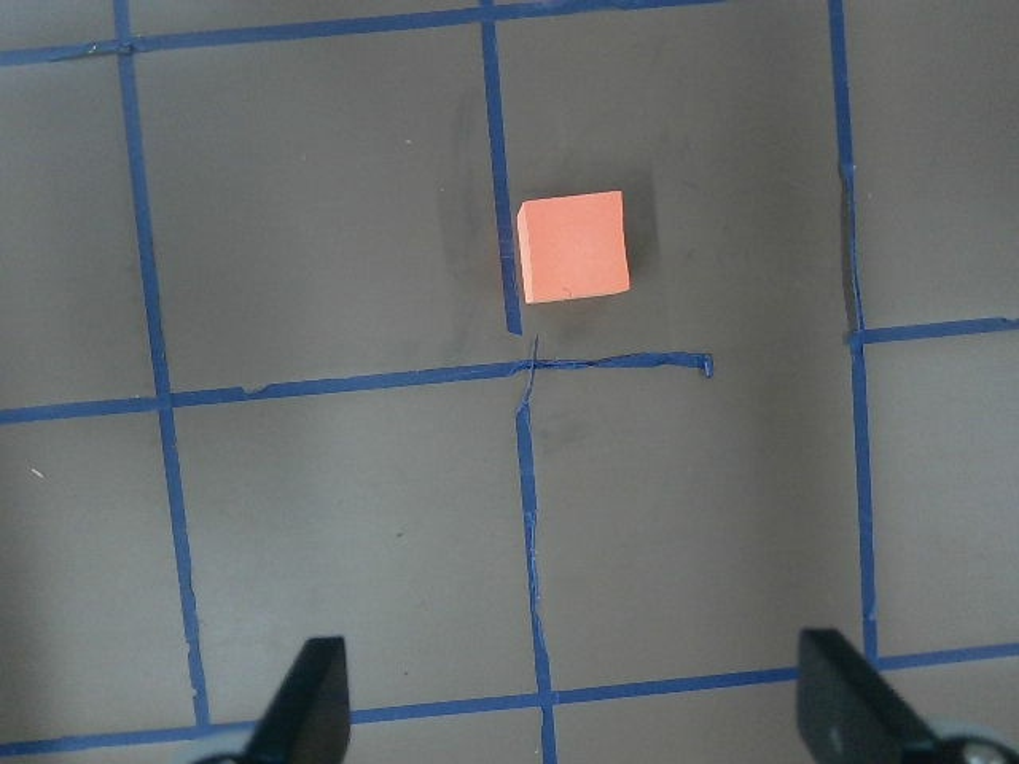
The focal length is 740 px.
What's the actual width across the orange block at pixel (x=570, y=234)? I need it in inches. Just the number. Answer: 2.5
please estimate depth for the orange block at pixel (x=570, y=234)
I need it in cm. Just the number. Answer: 45.2
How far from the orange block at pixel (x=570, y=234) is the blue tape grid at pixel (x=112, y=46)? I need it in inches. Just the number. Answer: 13.2
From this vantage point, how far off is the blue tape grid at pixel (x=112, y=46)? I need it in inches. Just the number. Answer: 19.4
